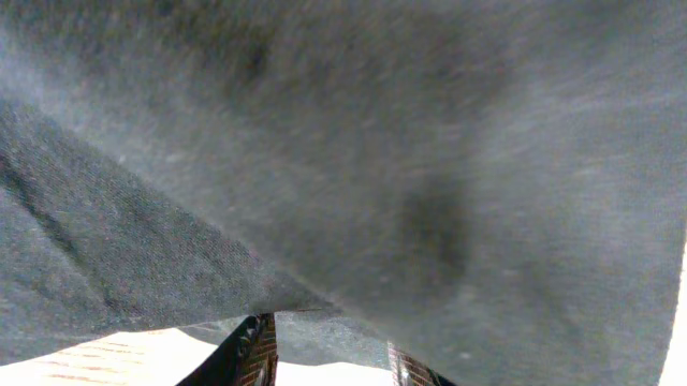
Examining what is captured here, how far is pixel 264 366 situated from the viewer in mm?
80

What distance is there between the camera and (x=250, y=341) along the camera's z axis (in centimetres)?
6.9

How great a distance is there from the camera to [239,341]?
0.07 meters
